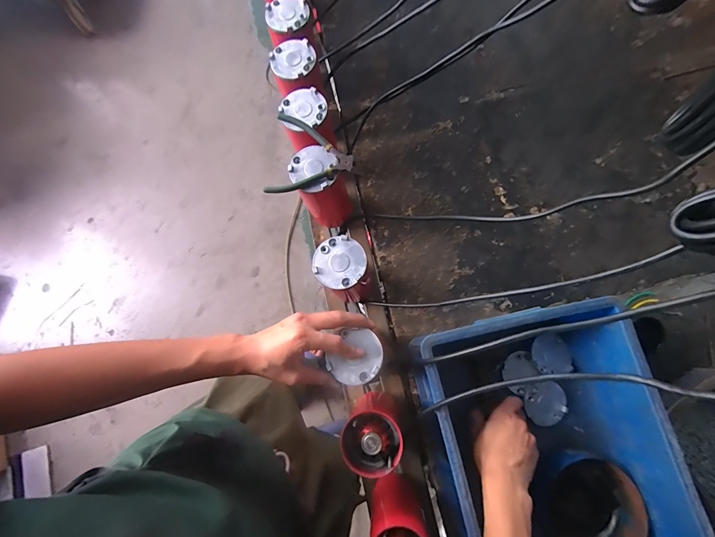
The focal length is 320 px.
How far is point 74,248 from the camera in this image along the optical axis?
59.63 inches

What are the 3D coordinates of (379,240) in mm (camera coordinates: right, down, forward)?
(44, -55, 636)

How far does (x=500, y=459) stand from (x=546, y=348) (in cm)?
23.6

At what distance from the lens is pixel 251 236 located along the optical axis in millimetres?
1532

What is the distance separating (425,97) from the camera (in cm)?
70.9

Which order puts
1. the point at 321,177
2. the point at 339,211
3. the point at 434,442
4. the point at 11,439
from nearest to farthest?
the point at 321,177 < the point at 434,442 < the point at 339,211 < the point at 11,439

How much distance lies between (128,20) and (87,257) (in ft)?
4.58

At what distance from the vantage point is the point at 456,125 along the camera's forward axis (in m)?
0.70

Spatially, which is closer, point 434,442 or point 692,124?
point 692,124

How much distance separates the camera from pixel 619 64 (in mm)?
728

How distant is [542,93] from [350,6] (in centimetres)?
48.5

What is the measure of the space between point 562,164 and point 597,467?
0.56m

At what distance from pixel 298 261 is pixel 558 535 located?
121.2 centimetres

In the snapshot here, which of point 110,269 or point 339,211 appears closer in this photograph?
point 339,211

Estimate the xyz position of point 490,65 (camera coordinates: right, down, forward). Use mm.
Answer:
(302, -460, 731)

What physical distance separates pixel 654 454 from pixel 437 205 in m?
0.50

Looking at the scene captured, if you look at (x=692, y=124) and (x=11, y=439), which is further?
(x=11, y=439)

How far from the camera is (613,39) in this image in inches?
29.74

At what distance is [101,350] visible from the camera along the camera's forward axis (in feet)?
1.14

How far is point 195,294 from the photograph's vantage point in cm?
152.6

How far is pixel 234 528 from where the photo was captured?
1.056 feet

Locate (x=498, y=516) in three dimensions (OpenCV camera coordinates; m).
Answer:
(0.161, 0.282, 0.365)

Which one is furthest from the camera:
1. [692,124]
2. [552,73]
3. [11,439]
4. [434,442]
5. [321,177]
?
[11,439]
